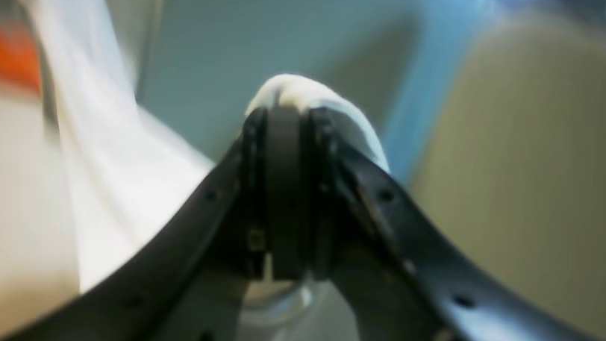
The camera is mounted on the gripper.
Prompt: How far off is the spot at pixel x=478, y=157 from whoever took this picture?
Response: The camera is 56.3 cm from the spot at pixel x=478, y=157.

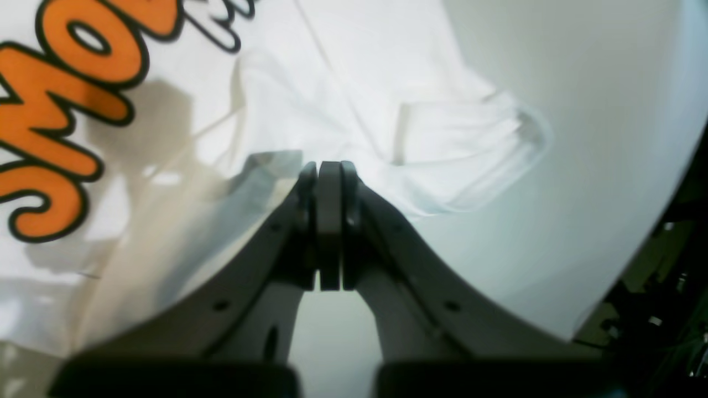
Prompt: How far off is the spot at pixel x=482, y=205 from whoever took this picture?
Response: The camera is 27.8 cm from the spot at pixel x=482, y=205.

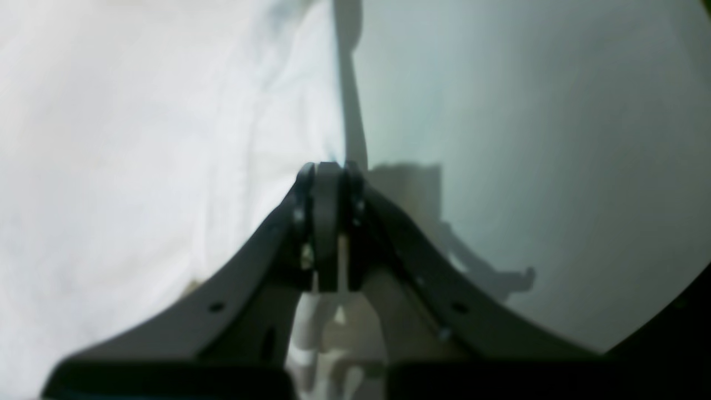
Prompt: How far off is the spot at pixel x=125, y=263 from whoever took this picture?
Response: The camera is 19.0 cm from the spot at pixel x=125, y=263.

